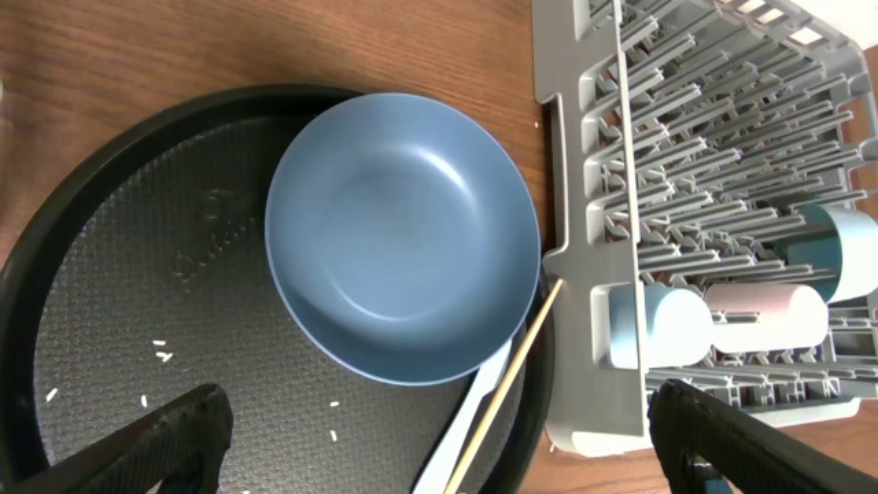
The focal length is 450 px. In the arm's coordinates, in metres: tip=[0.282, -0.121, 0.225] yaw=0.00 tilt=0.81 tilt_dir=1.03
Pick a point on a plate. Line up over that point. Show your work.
Plate: pixel (399, 233)
Going straight down, the gripper lands at: (275, 361)
Error right in the image ~ 0.084 m
Error up in the image ~ 0.097 m
Image right, in the arm's axes = (cos(yaw), sin(yaw)) = (cos(0.00), sin(0.00)) = (1.000, 0.000)
Image up, in the arm's axes = (-sin(yaw), cos(yaw)) = (0.000, 1.000)
Move = error right * image right + error up * image up = 0.084 * (1.000, 0.000) + 0.097 * (0.000, 1.000) = (0.084, 0.097) m
New position = tip + move = (0.282, -0.121) + (0.084, 0.097) = (0.366, -0.024) m
Length of the move = sqrt(0.084**2 + 0.097**2) = 0.128 m
Already lined up (within 0.02 m)? 0.128 >= 0.02, so no
